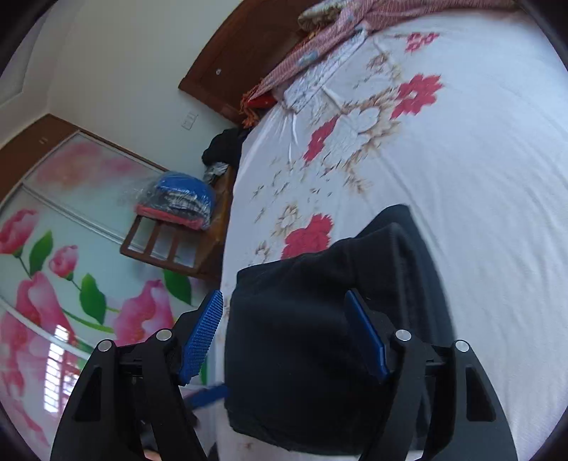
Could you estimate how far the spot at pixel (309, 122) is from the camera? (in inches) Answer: 20.3 inches
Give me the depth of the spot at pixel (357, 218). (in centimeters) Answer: 25.8 centimeters
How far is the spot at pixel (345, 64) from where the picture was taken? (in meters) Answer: 0.492 meters
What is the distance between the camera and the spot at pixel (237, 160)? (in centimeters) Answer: 129.1 centimeters
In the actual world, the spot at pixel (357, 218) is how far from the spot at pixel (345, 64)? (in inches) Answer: 22.2 inches
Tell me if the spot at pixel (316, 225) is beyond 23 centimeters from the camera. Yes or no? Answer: yes
